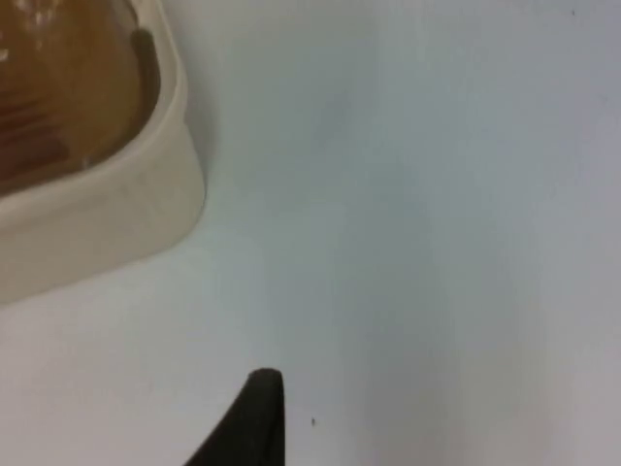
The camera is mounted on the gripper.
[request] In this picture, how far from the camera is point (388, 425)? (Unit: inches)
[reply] ~14.8 in
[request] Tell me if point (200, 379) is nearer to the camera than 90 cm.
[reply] yes
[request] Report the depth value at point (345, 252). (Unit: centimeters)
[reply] ~43.0 cm
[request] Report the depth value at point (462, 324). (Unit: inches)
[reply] ~15.7 in
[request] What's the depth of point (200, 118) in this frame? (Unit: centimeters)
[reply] ~49.5 cm
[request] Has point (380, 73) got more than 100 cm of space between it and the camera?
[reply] no
